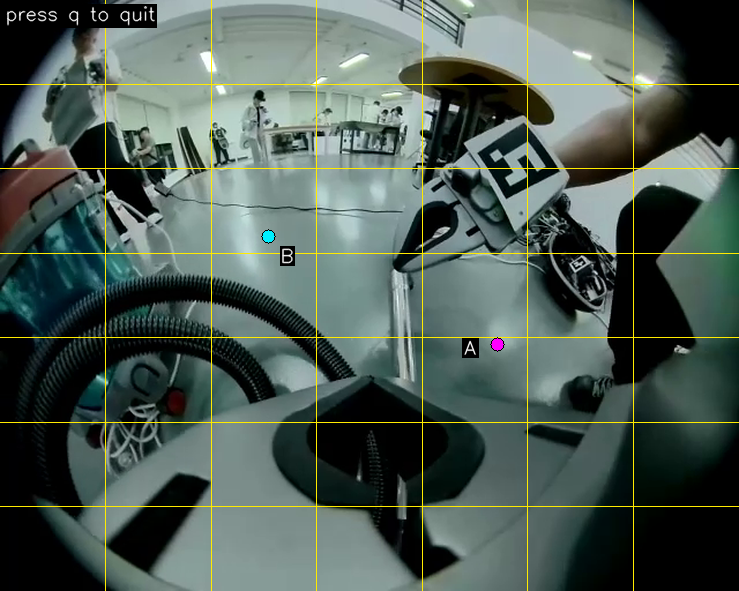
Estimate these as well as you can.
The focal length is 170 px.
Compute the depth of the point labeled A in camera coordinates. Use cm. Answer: 33
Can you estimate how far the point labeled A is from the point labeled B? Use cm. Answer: 73
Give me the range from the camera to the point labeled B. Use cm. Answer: 53
